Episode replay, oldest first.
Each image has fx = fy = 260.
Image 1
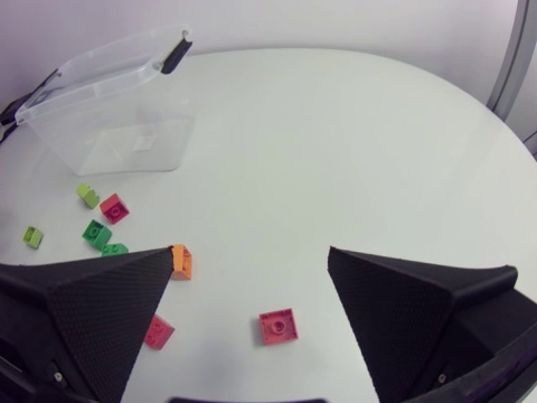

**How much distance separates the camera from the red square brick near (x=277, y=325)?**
8.8 inches.

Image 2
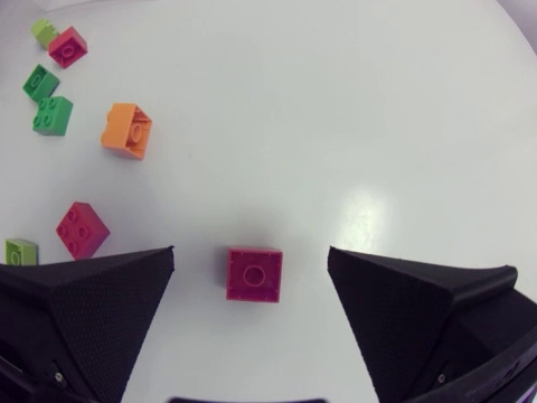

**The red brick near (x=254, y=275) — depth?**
5.9 inches.

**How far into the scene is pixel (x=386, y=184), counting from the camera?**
7.0 inches.

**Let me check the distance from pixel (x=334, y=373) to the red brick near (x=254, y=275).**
4.5 inches.

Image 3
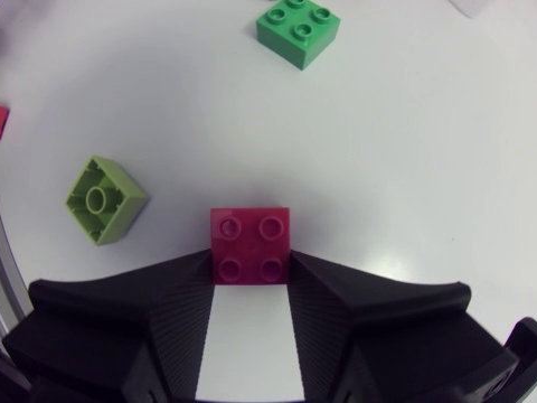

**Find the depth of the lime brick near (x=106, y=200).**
4.0 inches.

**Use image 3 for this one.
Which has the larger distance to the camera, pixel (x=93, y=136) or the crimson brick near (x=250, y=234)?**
Pixel (x=93, y=136).

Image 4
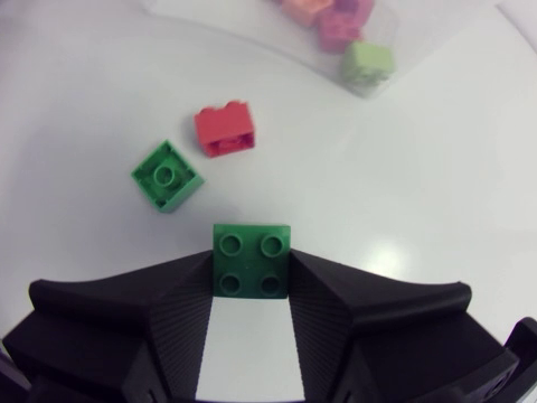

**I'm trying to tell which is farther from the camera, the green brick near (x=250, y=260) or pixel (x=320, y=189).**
Pixel (x=320, y=189).

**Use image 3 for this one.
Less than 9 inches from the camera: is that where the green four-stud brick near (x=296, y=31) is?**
Yes.

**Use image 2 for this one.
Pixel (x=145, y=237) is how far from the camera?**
6.5 inches.

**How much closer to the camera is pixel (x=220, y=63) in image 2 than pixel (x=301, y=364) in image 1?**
1.4 inches.

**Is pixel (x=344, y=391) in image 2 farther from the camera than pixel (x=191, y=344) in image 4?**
Yes.

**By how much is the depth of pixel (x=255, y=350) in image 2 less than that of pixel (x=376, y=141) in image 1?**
8.4 inches.

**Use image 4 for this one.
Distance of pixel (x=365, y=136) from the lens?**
6.7 inches.

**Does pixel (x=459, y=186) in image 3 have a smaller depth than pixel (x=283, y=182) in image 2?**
Yes.

